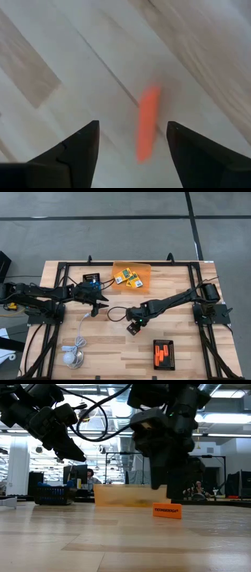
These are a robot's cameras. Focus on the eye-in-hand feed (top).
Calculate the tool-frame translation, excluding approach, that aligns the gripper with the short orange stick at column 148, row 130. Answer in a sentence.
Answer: The planar move that aligns the end effector with the short orange stick at column 148, row 130 is 1.5 centimeters right and 2.1 centimeters down.
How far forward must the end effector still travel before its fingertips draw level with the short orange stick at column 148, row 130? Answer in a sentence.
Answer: The short orange stick at column 148, row 130 lies ahead of the gripper tips, along the gripper axis, by 3.2 centimeters.
